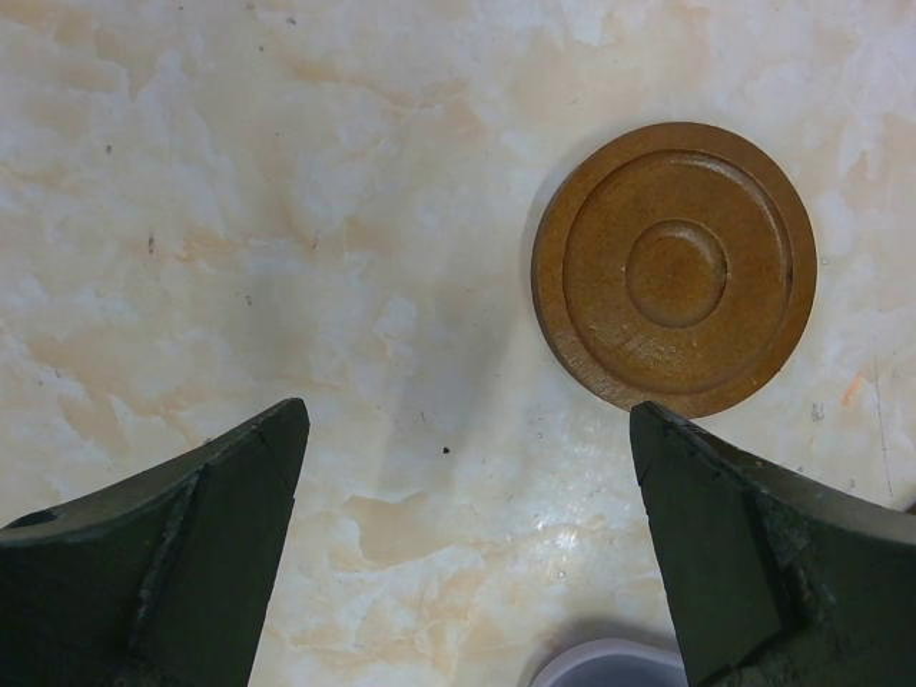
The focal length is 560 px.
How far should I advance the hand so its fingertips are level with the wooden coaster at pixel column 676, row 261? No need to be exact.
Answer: Something like 8 centimetres.
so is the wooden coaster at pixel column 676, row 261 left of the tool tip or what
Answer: No.
